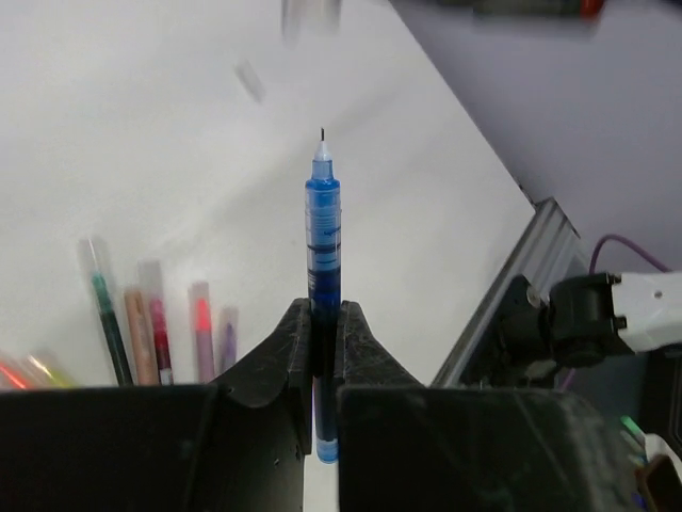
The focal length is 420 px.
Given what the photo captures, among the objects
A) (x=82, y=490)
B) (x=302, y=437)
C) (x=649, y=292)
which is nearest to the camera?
(x=82, y=490)

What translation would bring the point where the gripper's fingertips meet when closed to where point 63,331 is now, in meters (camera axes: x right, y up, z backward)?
(-0.181, -0.030, -0.126)

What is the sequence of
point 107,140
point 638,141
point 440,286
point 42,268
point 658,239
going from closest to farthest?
point 42,268, point 107,140, point 440,286, point 638,141, point 658,239

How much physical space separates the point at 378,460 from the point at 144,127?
38.0 cm

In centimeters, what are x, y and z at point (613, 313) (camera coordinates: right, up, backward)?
(25.6, -4.9, -39.3)

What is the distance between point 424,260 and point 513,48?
355 millimetres

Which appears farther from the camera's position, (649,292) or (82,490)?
(649,292)

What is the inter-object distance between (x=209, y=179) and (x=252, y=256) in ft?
0.253

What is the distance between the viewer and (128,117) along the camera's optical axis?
34.0 centimetres

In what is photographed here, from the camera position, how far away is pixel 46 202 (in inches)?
11.44

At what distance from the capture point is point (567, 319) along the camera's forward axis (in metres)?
0.421

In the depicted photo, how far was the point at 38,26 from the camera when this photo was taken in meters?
0.321

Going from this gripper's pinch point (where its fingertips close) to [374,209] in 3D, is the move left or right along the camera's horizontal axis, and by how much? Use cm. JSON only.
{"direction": "right", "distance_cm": 4.0}

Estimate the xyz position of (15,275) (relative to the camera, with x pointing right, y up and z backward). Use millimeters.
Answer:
(-215, -9, -269)

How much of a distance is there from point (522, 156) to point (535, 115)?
0.068 metres

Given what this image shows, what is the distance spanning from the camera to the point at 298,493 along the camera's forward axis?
0.269 ft

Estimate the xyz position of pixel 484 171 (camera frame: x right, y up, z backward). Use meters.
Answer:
(0.208, 0.134, -0.616)

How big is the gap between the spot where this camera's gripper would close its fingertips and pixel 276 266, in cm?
23.5

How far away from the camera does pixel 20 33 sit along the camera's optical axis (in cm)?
31.3

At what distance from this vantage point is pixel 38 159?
29.6 centimetres

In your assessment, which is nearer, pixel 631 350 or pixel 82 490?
pixel 82 490

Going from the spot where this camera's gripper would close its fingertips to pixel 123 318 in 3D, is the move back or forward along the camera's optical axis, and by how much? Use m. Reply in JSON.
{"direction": "forward", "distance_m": 0.147}

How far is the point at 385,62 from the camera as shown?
0.556 metres

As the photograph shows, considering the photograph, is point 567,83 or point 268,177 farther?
point 567,83

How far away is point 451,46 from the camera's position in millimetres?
636

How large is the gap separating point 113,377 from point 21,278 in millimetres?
87

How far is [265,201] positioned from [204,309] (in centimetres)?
12.0
